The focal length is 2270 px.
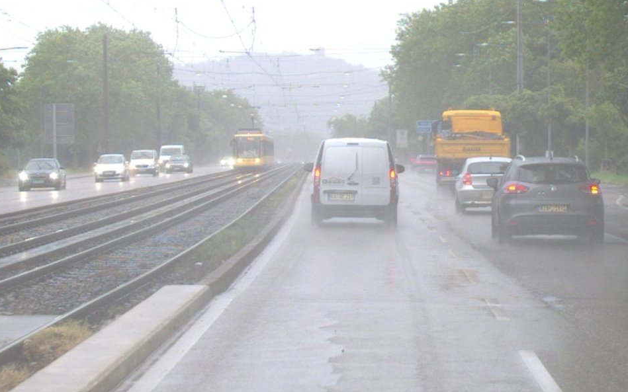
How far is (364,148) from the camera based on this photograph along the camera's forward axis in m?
44.4

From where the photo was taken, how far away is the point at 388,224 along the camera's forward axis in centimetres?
4439

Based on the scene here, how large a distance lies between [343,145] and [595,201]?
9.57m

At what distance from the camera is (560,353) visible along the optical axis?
16992mm

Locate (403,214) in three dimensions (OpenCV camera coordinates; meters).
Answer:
(1.76, 0.35, 44.37)

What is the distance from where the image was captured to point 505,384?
589 inches

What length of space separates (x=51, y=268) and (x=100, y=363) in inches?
651

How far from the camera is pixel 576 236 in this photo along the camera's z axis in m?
36.1

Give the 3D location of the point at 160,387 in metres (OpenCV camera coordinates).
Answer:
(-0.97, 1.20, 14.38)

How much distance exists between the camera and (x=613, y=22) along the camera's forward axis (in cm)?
5278

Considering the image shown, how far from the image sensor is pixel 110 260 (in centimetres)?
3337

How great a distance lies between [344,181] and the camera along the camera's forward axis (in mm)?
44444

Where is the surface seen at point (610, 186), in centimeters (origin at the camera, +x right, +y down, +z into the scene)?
(468, -14, 3565)

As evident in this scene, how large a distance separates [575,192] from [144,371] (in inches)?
846

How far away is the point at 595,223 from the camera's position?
35.6m

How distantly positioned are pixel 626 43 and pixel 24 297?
29.1m
